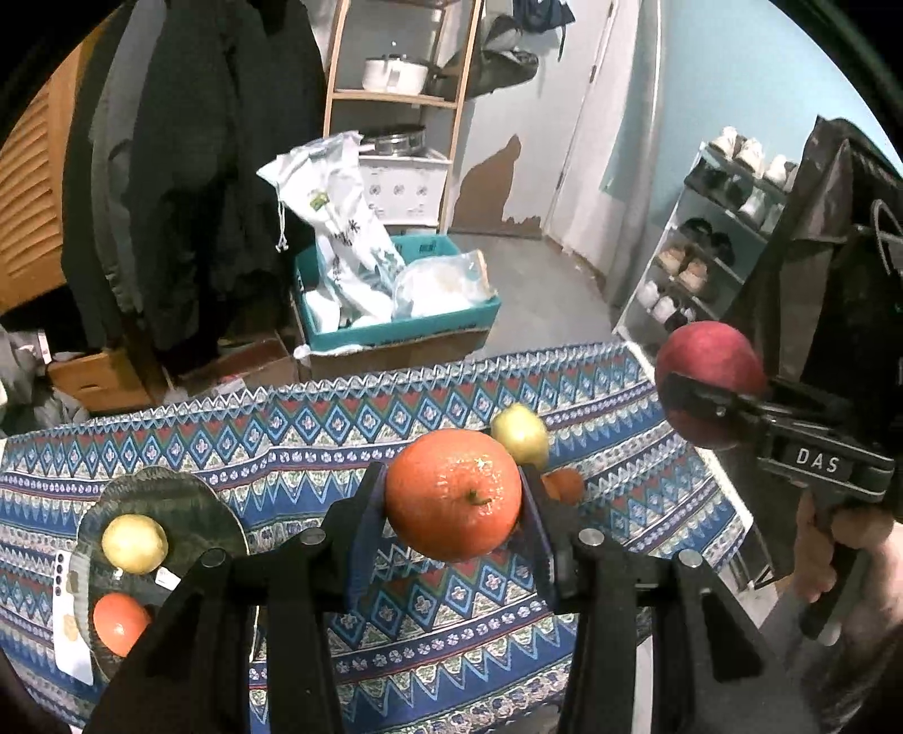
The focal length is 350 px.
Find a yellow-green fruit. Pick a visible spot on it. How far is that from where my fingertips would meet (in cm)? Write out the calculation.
Where the fingertips would meet: at (448, 471), depth ≈ 13.1 cm
Yellow-green fruit: at (518, 429), depth ≈ 35.6 cm
Forward = object depth − fingertip depth = 35.6 − 13.1 = 22.5 cm
Right of the fingertips ≈ 7.3 cm
Down from the fingertips ≈ 1.6 cm
Straight-line distance = √(forward² + right² + down²) = √(22.5² + 7.3² + 1.6²) = 23.7 cm
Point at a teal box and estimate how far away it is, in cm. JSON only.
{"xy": [412, 248], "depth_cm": 74.3}
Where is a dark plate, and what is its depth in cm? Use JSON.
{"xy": [196, 523], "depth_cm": 26.1}
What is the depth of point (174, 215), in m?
0.334
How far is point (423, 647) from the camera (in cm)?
23.2
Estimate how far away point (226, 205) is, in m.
0.446
